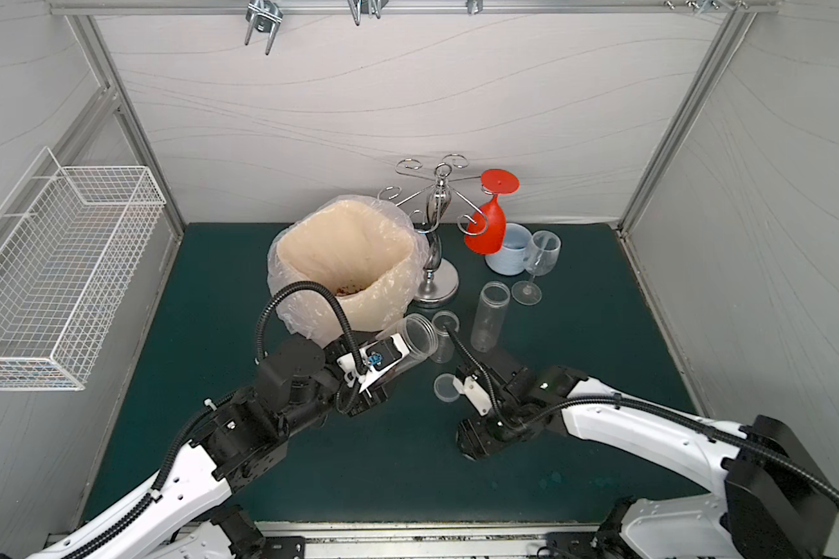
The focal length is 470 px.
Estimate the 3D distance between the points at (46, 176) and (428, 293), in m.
0.780
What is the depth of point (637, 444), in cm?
51.9
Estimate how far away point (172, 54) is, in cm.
92.4
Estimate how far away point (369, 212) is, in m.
0.876
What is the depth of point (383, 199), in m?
0.897
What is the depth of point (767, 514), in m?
0.413
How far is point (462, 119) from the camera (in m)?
1.033
